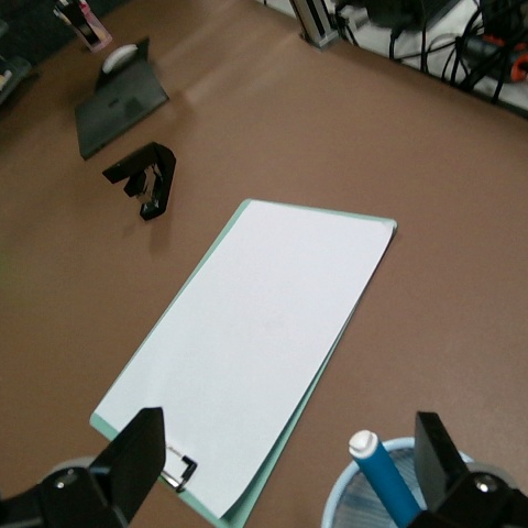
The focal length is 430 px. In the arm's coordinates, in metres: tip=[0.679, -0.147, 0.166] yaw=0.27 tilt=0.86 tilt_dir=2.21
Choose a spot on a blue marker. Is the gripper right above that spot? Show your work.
Blue marker: pixel (391, 486)
Going straight down, the gripper lands at: (353, 461)
Error right in the picture ≈ 0.021 m
Error up in the picture ≈ -0.015 m
Picture right, in the arm's axes = (cos(yaw), sin(yaw)) = (cos(0.27), sin(0.27)) = (0.964, 0.267)
Picture up, in the arm's axes = (-sin(yaw), cos(yaw)) = (-0.267, 0.964)
Move = error right * picture right + error up * picture up = 0.021 * (0.964, 0.267) + (-0.015) * (-0.267, 0.964) = (0.024, -0.009) m
Goal = tip + move = (0.679, -0.147) + (0.024, -0.009) = (0.703, -0.156) m
Length of the move = sqrt(0.024^2 + (-0.009)^2) = 0.026 m
Lined up (within 0.02 m)? 0.026 >= 0.02, so no
